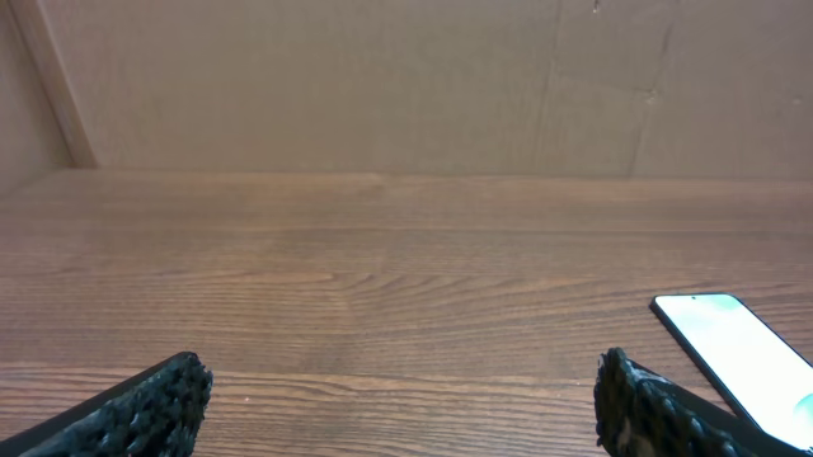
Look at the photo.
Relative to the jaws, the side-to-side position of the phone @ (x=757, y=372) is two hundred fifty-one millimetres right.
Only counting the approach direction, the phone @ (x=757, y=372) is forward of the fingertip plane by one hundred forty-seven millimetres.
